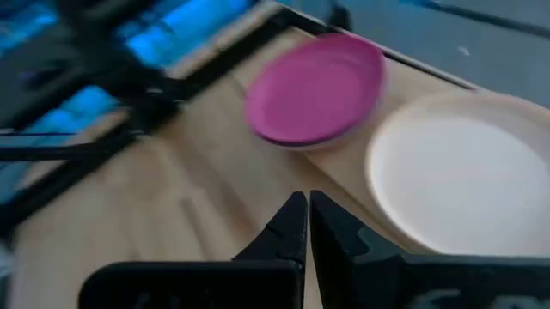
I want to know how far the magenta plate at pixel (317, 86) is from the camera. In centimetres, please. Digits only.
39.8
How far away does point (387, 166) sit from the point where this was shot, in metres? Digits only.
0.299
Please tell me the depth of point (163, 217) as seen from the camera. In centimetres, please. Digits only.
45.2
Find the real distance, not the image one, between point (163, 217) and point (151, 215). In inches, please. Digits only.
1.1
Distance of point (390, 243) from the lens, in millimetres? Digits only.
66
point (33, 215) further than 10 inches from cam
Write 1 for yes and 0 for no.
1
